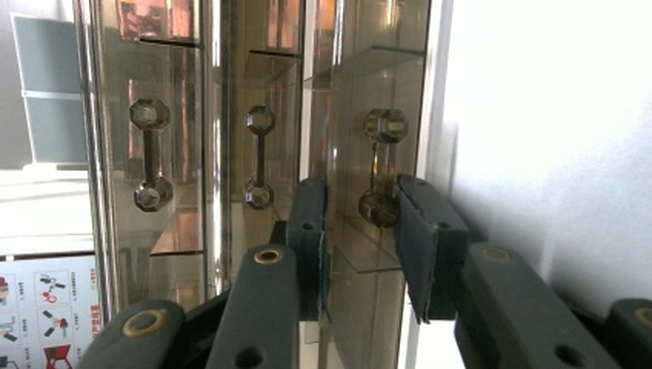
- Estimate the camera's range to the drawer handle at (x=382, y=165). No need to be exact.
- 9 cm.
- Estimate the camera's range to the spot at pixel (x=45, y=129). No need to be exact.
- 139 cm.
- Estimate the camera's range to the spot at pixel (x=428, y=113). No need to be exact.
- 9 cm.
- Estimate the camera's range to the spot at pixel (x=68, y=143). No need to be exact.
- 142 cm.
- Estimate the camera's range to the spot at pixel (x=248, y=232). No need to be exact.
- 10 cm.
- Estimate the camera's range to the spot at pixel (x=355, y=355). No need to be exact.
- 10 cm.
